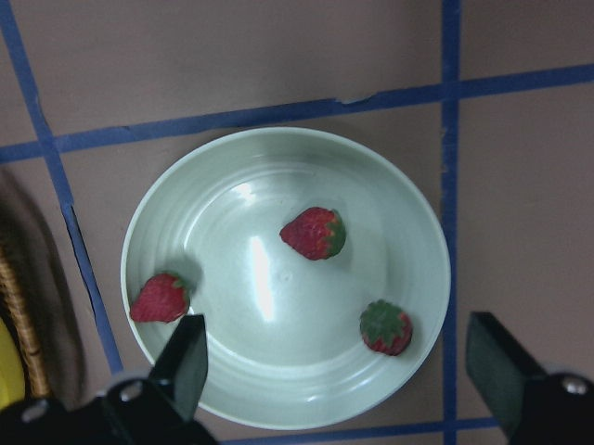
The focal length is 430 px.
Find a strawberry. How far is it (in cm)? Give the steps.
Location: (316, 234)
Edges: (297, 250), (340, 217)
Size in pixels = sqrt((340 - 297)^2 + (250 - 217)^2) = 54 px
Physical size ≈ 3.2 cm
Distance from the camera = focal length * physical size / size in pixels = 430 * 3.2 / 54 = 25.5 cm
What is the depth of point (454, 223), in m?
0.268
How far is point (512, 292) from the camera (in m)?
0.283
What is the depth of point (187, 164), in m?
0.243
